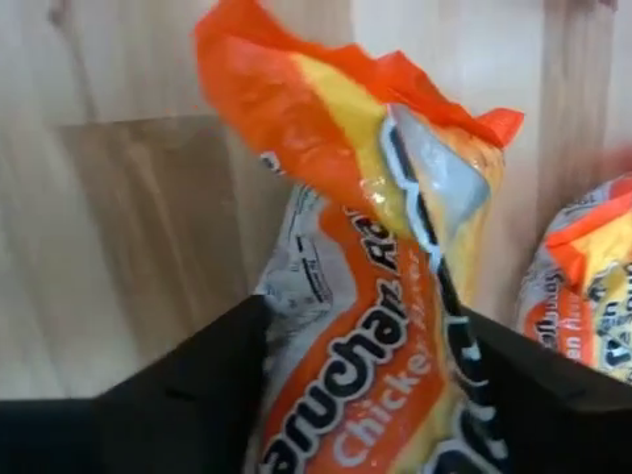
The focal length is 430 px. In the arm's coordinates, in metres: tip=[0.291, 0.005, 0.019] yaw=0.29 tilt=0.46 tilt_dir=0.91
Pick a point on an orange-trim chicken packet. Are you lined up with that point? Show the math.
Orange-trim chicken packet: at (375, 329)
Where the gripper would land: (346, 315)
Offset right in the image ≈ -0.008 m, after correcting for the viewing angle (in raw pixels, the point is right of the landing spot)
Offset up in the image ≈ 0.005 m, after correcting for the viewing angle (in raw pixels, the point is below the landing spot)
Image right, in the arm's axes = (cos(yaw), sin(yaw)) = (cos(0.29), sin(0.29)) = (0.958, 0.286)
Image up, in the arm's axes = (-sin(yaw), cos(yaw)) = (-0.286, 0.958)
Move = offset right * image right + offset up * image up = -0.008 * (0.958, 0.286) + 0.005 * (-0.286, 0.958) = (-0.009, 0.003) m
Goal = tip + move = (0.291, 0.005) + (-0.009, 0.003) = (0.282, 0.008) m
Distance to move = sqrt((-0.009)^2 + 0.003^2) = 0.009 m
Lined up (within 0.02 m)? 0.009 < 0.02, so yes
